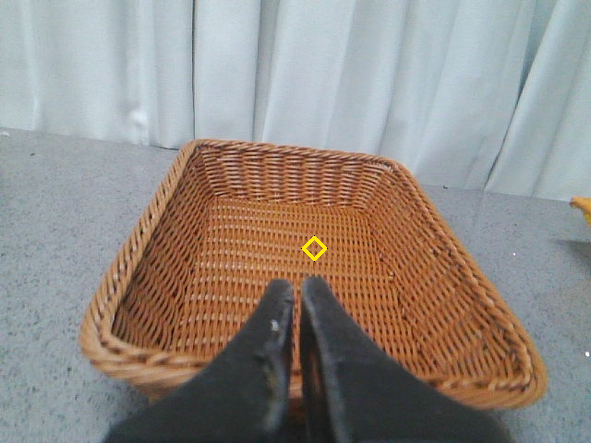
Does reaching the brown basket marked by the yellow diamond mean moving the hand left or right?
Right.

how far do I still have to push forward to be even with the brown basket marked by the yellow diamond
28.6 centimeters.

